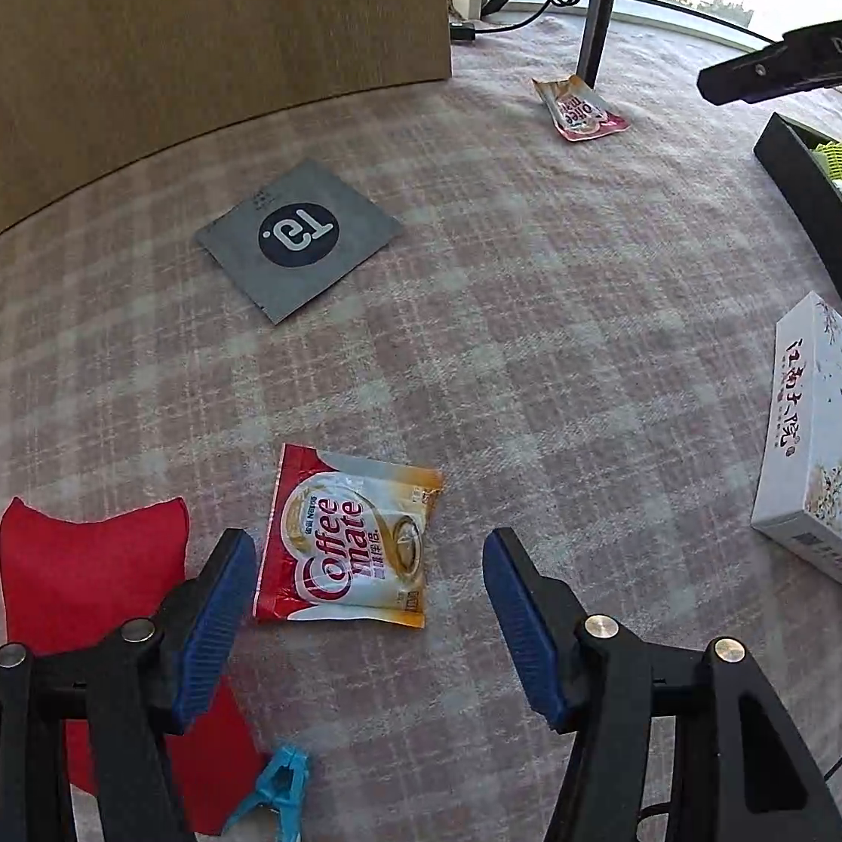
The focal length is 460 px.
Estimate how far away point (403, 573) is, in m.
0.147
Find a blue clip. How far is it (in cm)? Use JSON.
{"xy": [279, 800], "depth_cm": 11.4}
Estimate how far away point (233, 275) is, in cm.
19.5
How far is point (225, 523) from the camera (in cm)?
16.2
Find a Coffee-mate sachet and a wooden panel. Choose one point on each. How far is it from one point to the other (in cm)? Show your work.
Coffee-mate sachet: at (351, 536), depth ≈ 15.3 cm
Wooden panel: at (113, 53), depth ≈ 17.3 cm
Difference in the image plane ≈ 28.3 cm
Depth difference = 17.3 - 15.3 = 2.0 cm
Distance = √(difference in the image plane² + depth difference²) = √(28.3² + 2.0²) = 28.4 cm
